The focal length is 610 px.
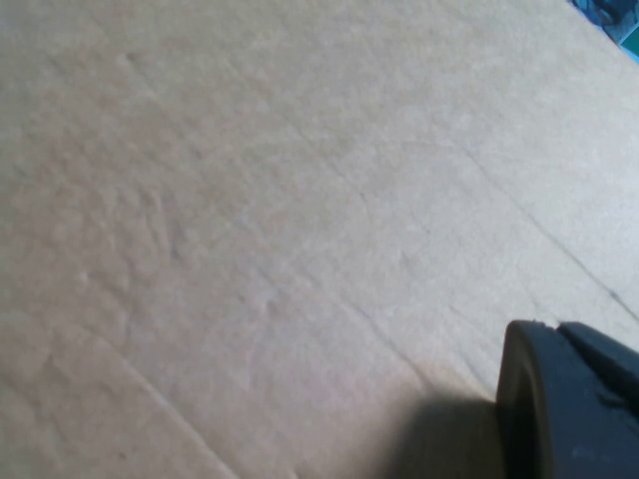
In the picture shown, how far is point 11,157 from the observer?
0.562 feet

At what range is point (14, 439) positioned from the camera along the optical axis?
133 millimetres

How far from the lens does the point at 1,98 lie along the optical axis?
179 millimetres

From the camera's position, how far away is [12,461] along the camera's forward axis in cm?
13.0

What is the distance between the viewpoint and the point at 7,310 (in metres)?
0.15

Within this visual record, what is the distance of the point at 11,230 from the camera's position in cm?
16.2
